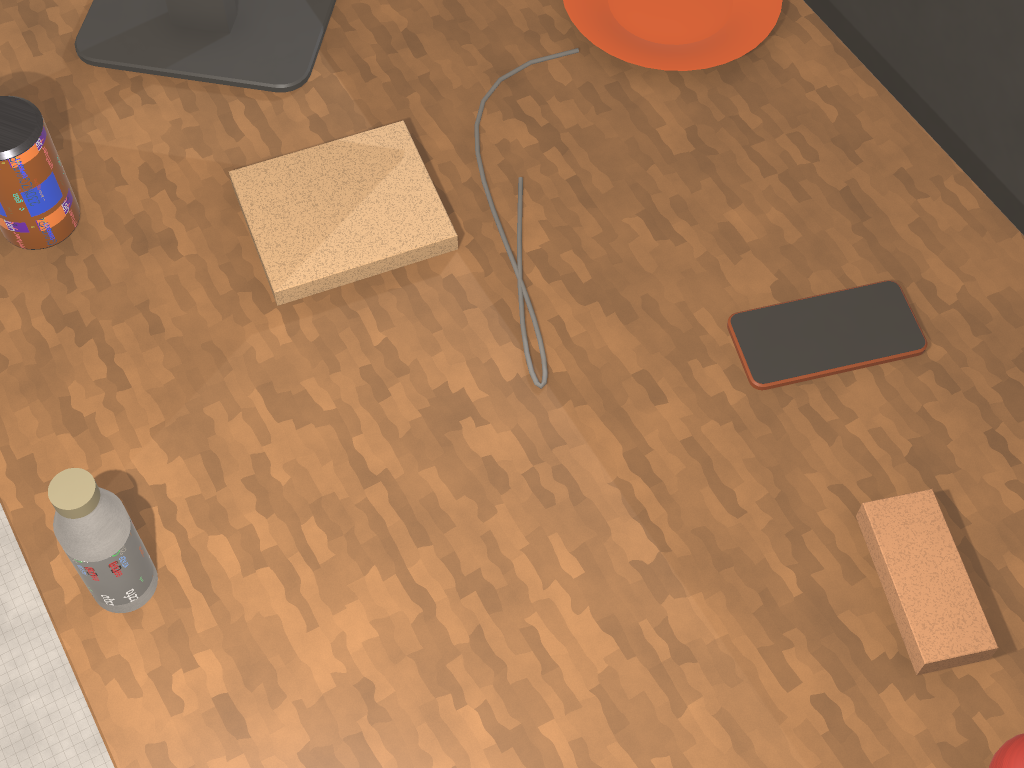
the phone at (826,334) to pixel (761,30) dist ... 327 mm.
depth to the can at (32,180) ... 1124 mm.
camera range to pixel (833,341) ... 1143 mm.
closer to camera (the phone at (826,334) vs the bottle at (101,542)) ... The bottle.
